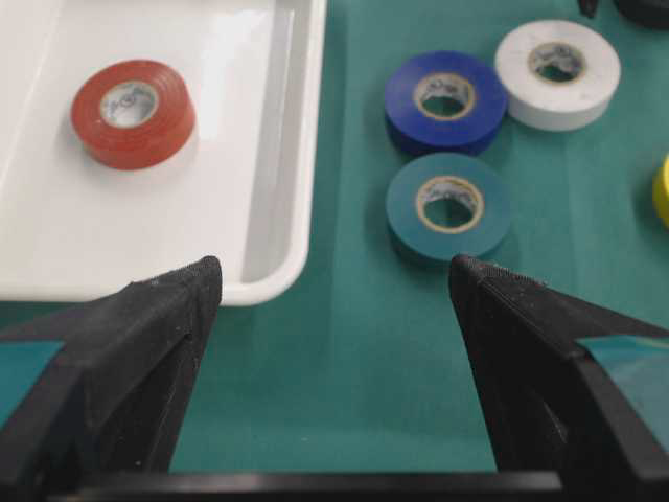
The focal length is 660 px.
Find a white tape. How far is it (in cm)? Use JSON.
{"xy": [558, 68], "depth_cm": 44.2}
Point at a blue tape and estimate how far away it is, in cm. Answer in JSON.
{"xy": [416, 131], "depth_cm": 40.3}
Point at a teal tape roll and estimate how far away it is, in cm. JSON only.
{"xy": [450, 177], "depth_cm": 38.7}
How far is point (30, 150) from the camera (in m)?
0.431
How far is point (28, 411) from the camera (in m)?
0.087
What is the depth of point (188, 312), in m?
0.137
